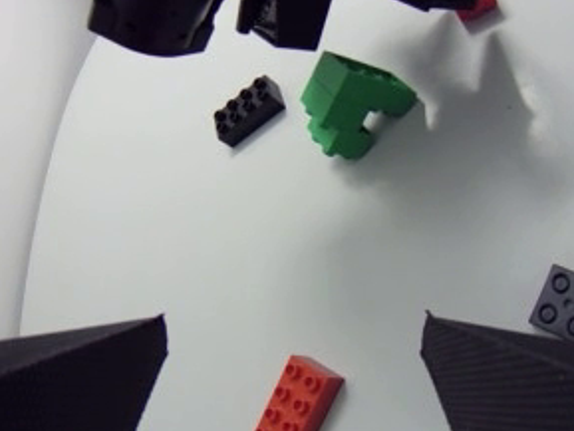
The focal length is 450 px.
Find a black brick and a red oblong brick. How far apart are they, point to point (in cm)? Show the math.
Black brick: pixel (249, 112), depth ~ 37.4 cm
Red oblong brick: pixel (296, 408), depth ~ 25.1 cm
Gap across the image ~ 20.4 cm
Depth gap = 37.4 - 25.1 = 12.3 cm
Distance = sqrt(gap across the image**2 + depth gap**2) = sqrt(20.4**2 + 12.3**2) = 23.8 cm
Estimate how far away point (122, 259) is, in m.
0.458
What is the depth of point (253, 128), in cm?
38.7
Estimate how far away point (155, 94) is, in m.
0.537
